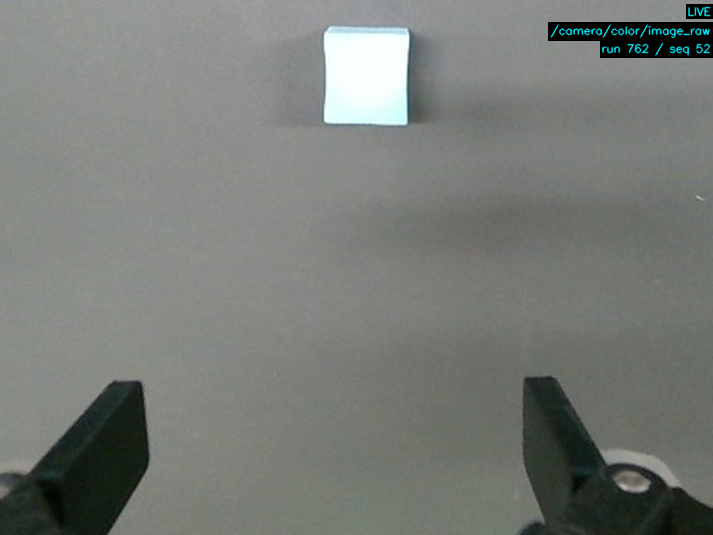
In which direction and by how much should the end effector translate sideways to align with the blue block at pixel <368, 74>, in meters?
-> Right 0.003 m.
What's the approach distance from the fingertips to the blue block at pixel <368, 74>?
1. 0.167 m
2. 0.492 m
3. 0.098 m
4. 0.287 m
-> 4. 0.287 m
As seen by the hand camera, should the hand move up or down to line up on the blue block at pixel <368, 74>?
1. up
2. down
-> 1. up
